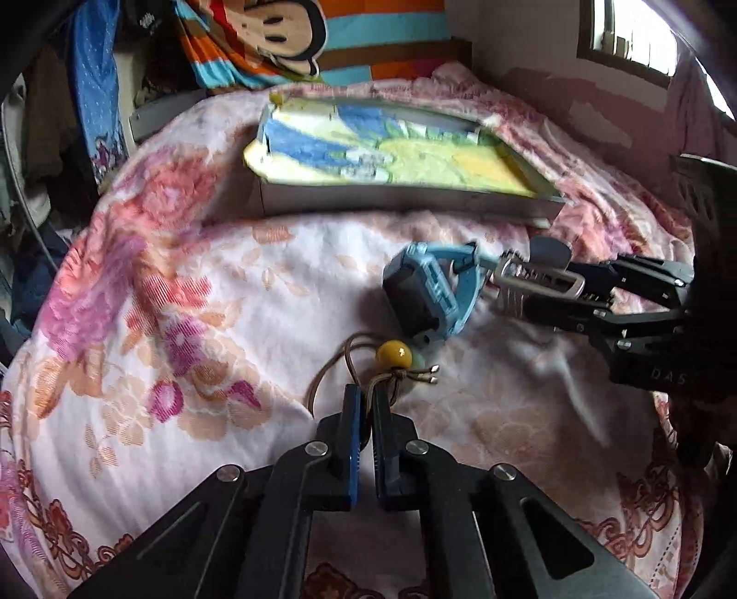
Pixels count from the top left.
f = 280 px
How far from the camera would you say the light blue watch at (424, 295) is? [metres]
0.143 metres

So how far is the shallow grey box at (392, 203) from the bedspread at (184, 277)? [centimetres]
17.0 centimetres

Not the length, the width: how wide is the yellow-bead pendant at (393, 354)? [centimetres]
1.8 centimetres

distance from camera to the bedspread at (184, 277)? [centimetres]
15.2 centimetres

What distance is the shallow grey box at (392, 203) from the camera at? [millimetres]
223 millimetres

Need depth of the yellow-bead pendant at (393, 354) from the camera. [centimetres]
13.5 centimetres

